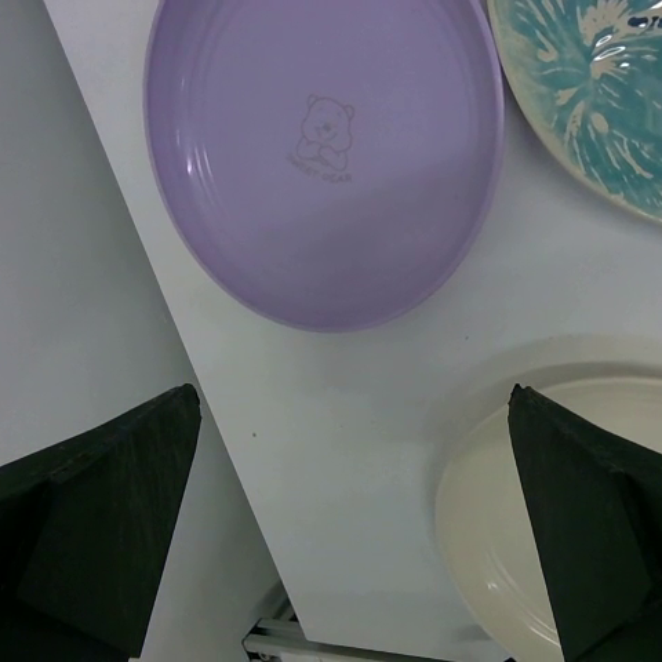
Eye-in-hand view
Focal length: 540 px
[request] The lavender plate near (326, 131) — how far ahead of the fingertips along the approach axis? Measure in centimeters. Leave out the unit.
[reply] 17.6
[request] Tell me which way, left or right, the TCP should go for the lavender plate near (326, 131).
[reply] left
